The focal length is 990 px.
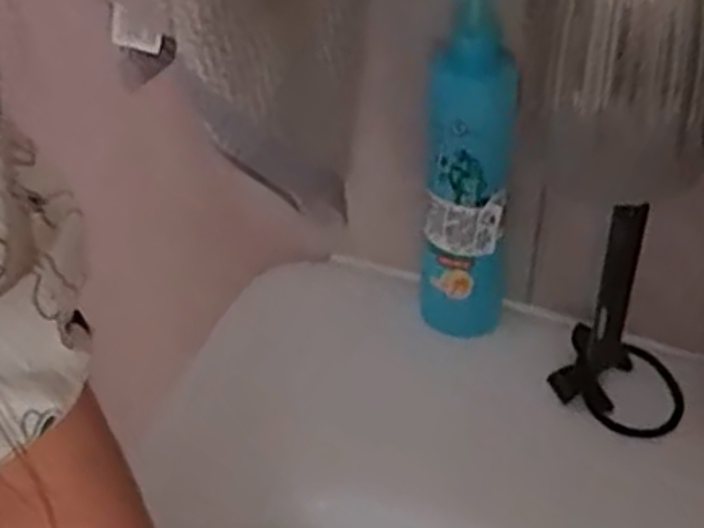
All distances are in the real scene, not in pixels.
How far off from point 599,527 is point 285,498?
156 millimetres

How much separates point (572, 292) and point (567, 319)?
1.7 centimetres

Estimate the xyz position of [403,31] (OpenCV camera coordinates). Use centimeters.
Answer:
(2.5, -11.0, 47.4)

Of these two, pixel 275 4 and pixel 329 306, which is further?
pixel 329 306

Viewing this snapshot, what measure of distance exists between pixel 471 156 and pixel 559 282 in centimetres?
12.1

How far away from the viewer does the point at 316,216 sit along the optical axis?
53.3 cm

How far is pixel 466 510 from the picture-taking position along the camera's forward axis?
49.4cm

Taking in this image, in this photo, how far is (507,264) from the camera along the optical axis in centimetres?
57.4

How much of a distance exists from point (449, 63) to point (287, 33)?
8.1 centimetres

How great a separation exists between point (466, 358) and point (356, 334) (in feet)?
0.212

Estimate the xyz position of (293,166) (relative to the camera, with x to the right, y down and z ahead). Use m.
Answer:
(-0.028, -0.047, 0.472)

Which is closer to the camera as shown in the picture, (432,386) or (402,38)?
(402,38)

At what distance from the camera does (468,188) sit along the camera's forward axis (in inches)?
19.52

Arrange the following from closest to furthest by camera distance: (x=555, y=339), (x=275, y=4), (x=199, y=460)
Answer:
(x=275, y=4) → (x=199, y=460) → (x=555, y=339)

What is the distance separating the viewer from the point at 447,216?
511 millimetres

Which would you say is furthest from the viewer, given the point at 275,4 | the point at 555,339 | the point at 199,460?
the point at 555,339

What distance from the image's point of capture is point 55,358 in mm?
282

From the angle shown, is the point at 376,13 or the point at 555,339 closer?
the point at 376,13

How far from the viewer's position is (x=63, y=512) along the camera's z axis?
1.088 feet

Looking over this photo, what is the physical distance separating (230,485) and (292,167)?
163 millimetres

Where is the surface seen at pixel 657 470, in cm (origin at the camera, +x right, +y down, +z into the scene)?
(15.4, 10.4, 49.6)

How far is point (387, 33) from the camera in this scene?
0.471 metres

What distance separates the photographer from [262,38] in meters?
0.436
